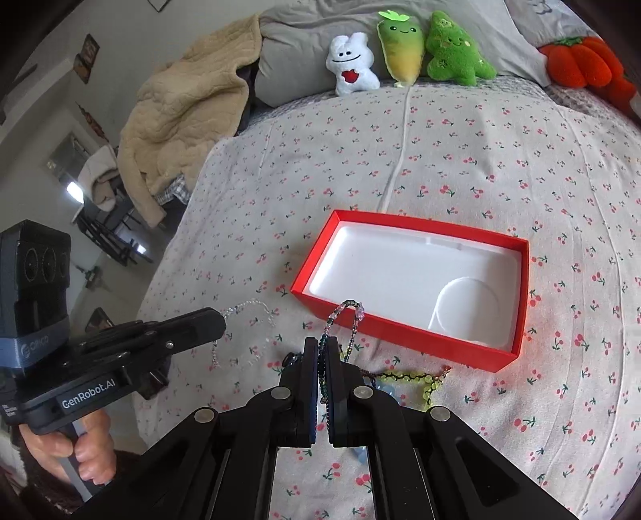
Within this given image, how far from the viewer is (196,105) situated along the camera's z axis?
0.63 m

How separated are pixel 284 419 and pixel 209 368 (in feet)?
0.77

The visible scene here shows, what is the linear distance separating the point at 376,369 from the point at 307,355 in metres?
0.11

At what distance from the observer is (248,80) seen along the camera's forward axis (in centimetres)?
60.9

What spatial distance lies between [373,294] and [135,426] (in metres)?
0.44

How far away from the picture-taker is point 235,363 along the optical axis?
252 mm

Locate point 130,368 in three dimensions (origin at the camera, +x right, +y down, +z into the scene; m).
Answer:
(-0.087, 0.040, 0.083)

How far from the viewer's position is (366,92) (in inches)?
14.98

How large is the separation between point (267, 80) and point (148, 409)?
888mm

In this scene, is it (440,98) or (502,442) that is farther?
(440,98)

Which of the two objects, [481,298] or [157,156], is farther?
[157,156]

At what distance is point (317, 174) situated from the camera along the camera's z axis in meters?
0.35

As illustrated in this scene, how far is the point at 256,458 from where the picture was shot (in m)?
0.05

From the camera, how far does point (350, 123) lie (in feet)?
1.19

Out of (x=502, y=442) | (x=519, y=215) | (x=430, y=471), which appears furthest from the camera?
(x=519, y=215)

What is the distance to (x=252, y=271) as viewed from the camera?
306 mm

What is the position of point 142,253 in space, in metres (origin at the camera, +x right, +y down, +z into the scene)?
(-1.493, -0.232, 1.658)

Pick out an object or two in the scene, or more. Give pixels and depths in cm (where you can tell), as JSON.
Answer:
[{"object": "red box", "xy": [400, 331], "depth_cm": 16.0}, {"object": "dark beaded bracelet", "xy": [348, 317]}, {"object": "clear bead bracelet", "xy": [248, 309]}]
